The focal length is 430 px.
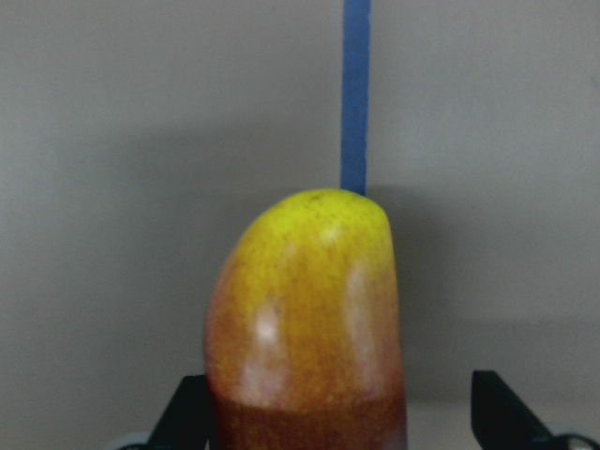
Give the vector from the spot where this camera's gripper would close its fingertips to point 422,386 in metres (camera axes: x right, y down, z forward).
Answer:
(0.035, 0.006, 0.012)

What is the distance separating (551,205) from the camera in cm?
16.5

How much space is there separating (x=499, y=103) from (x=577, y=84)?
0.098 ft

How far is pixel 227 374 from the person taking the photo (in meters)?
0.120

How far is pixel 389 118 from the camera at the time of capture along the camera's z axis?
0.160 m

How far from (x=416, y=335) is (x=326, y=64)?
10.8 cm

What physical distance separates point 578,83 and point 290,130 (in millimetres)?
108

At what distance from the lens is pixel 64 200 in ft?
0.525

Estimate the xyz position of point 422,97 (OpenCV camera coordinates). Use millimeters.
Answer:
(44, -47, 159)

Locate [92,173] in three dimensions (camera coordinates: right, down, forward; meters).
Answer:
(-0.077, -0.019, 0.159)

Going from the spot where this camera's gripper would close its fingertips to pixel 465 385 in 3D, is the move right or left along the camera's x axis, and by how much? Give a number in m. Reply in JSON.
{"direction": "right", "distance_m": 0.052}

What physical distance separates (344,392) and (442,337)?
71 millimetres

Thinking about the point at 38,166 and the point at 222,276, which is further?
the point at 38,166

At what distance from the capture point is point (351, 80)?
0.157 meters

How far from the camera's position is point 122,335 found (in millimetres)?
167

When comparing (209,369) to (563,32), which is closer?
(209,369)

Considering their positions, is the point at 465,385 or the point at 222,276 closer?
the point at 222,276

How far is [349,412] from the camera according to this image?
0.378 ft

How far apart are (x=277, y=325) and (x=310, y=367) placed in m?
0.014

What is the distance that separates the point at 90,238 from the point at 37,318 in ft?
0.124

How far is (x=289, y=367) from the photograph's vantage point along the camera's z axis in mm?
114

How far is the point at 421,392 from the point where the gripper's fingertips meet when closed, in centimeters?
3.8

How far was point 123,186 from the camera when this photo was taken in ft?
0.525

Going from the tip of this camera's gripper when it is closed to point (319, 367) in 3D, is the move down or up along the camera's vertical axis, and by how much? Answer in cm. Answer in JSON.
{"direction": "up", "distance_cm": 2.1}

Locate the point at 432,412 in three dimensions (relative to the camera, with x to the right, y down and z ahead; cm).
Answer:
(5.2, 7.4, 17.3)
